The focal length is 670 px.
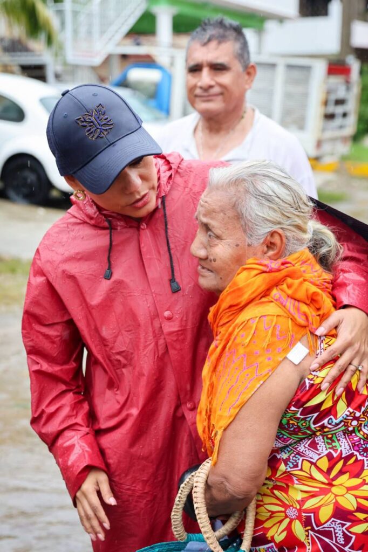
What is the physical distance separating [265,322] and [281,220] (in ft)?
1.03

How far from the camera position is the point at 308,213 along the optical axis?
195 centimetres

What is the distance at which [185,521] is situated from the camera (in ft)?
7.54

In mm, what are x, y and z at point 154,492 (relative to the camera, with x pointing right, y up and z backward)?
(-96, -711, -2195)

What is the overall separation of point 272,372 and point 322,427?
0.23 m

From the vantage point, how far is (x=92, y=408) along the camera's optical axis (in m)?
2.25

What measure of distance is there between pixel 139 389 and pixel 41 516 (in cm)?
206

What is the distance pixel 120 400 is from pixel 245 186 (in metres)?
0.79

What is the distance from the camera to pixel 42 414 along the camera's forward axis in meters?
2.18

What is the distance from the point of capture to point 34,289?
2131 mm

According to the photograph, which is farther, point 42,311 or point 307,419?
point 42,311

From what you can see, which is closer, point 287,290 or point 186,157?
point 287,290

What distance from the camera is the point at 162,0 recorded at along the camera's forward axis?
19.3 m

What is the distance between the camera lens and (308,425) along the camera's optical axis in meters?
1.79

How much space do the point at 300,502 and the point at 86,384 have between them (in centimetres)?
83

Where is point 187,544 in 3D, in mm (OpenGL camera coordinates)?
(10, -795, -1987)

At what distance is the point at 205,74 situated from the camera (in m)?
3.55

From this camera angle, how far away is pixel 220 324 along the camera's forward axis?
1846 millimetres

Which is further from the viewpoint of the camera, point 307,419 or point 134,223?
point 134,223

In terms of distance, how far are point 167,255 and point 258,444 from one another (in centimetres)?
69

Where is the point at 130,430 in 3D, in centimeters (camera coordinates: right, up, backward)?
(-17, -49, -213)

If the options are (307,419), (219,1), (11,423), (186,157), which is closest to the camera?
(307,419)

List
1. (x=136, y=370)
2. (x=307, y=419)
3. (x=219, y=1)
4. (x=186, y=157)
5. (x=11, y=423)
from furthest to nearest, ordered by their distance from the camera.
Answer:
(x=219, y=1) → (x=11, y=423) → (x=186, y=157) → (x=136, y=370) → (x=307, y=419)
